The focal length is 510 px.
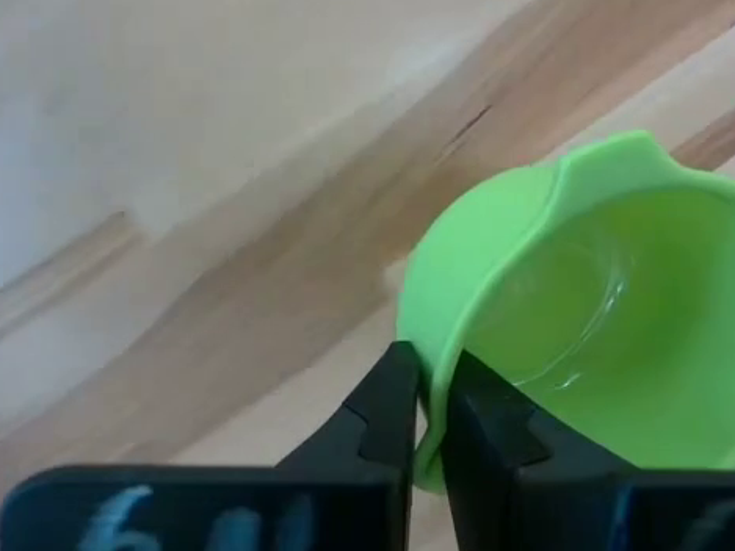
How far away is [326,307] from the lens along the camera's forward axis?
0.161 meters

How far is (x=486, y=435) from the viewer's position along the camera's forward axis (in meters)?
0.067

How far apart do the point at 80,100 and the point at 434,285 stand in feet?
0.325

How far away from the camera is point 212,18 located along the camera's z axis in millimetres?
131

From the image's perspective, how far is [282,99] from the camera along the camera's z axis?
14.1 cm

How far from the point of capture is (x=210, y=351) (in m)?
0.153

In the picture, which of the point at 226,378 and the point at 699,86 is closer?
the point at 226,378

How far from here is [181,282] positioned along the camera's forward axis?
0.146 metres

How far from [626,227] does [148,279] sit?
13.1 centimetres

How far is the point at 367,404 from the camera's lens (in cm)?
7.5

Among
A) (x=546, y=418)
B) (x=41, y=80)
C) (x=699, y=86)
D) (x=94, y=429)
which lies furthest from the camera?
(x=699, y=86)

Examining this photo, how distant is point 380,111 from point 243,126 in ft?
0.130

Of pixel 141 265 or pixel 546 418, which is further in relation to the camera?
pixel 141 265

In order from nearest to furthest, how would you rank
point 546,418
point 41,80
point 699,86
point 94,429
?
1. point 546,418
2. point 41,80
3. point 94,429
4. point 699,86

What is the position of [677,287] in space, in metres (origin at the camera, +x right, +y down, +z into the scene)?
(0.081, 0.003, 0.130)

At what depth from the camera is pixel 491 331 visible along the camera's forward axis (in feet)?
0.471

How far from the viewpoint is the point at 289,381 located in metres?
0.163

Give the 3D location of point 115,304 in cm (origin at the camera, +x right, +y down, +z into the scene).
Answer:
(-7.0, 0.8, 14.2)

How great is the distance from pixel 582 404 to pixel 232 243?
0.109 meters

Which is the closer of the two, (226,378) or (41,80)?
(41,80)

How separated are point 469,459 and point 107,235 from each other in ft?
0.366

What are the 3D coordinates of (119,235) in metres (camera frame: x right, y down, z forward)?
(-0.066, -0.011, 0.138)

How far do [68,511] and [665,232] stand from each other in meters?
0.135
